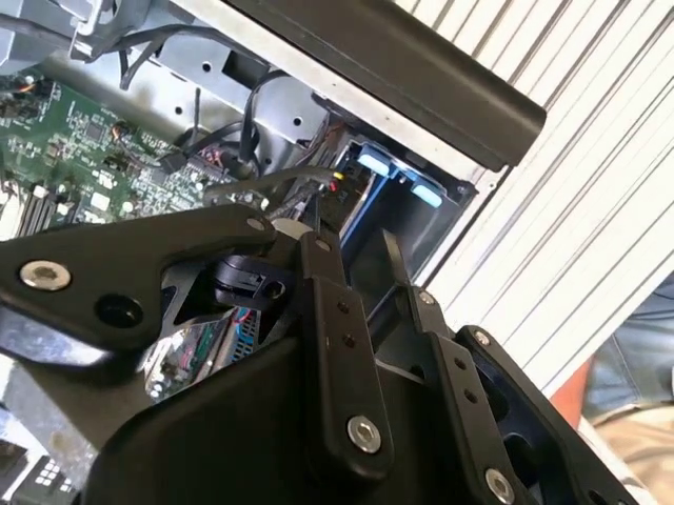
Question: What is the direct line distance between the surface at x=532, y=285 and the surface at x=131, y=308?
(a) 0.226 m
(b) 0.122 m
(c) 0.417 m
Answer: (c)

Question: What's the distance from my viewpoint to the surface at x=284, y=360?
(a) 0.131 m
(b) 0.079 m
(c) 0.217 m
(d) 0.048 m
Answer: (b)

Question: The surface at x=260, y=162 — depth?
(a) 0.354 m
(b) 0.639 m
Answer: (a)

Question: The surface at x=131, y=308 — depth?
(a) 0.069 m
(b) 0.109 m
(c) 0.043 m
(d) 0.027 m
Answer: (a)

